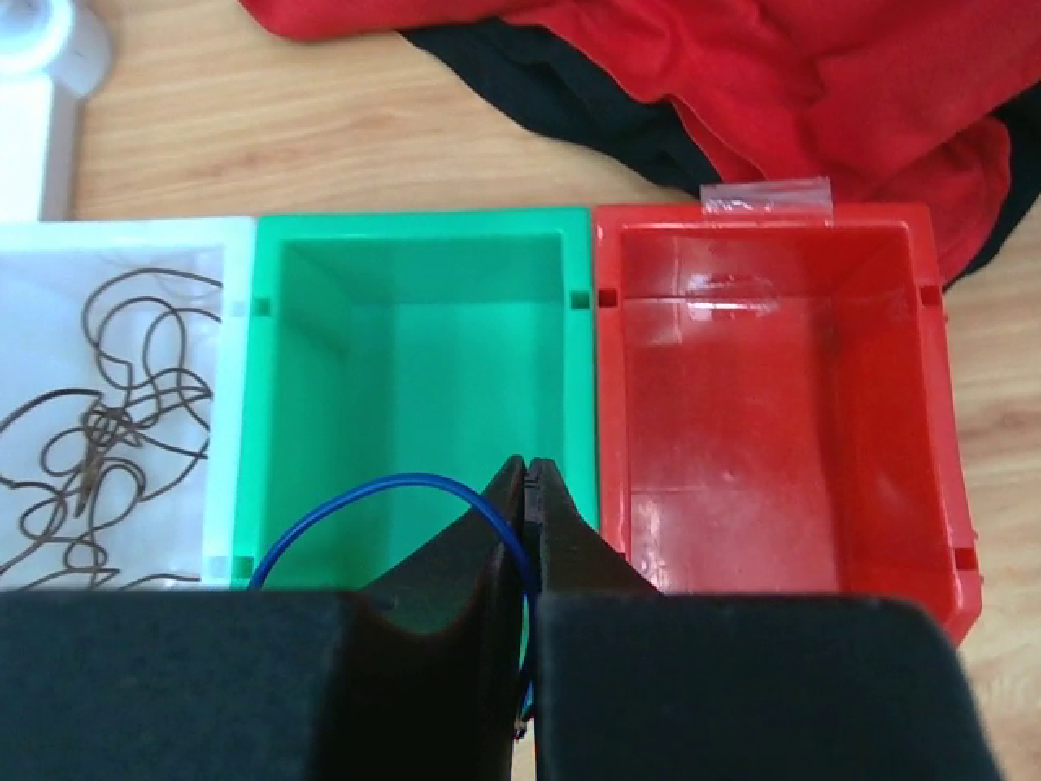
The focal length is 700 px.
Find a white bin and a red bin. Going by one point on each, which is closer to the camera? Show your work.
White bin: at (4, 349), depth ≈ 26.8 cm
Red bin: at (783, 475), depth ≈ 30.5 cm
Compare the depths: 26.8 < 30.5
Closer to the camera: white bin
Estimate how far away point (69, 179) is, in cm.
34.1
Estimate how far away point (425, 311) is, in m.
0.322
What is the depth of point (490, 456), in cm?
31.0
